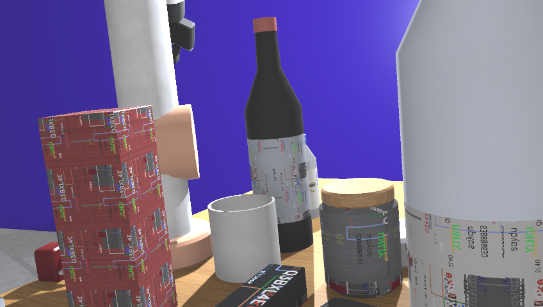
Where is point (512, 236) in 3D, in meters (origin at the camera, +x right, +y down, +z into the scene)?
(0.105, 0.036, 0.215)

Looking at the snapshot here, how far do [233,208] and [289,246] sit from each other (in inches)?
3.49

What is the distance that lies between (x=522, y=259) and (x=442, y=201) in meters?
0.041

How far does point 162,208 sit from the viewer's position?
0.497m

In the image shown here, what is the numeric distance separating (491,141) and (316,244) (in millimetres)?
470

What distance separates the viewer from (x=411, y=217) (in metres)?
0.252

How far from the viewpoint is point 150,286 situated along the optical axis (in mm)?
457

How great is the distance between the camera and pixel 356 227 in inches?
18.82

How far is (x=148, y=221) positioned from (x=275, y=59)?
275mm

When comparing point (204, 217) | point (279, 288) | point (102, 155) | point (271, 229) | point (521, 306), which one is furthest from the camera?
point (204, 217)

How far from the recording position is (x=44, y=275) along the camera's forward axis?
2.021ft

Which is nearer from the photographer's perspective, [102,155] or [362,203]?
[102,155]

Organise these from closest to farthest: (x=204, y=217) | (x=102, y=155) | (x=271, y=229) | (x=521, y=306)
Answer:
(x=521, y=306)
(x=102, y=155)
(x=271, y=229)
(x=204, y=217)

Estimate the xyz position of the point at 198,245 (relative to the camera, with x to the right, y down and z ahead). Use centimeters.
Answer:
(-9.2, 11.7, 62.8)

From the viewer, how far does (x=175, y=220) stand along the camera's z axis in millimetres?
634

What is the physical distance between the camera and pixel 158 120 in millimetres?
613

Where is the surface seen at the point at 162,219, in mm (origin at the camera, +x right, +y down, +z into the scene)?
(-109, 66, 496)

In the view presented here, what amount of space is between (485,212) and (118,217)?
0.310 m

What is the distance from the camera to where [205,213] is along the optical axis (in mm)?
878

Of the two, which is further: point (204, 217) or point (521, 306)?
point (204, 217)

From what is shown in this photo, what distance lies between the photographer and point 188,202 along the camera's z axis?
0.656m

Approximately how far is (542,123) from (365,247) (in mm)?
293

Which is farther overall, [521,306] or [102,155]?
[102,155]
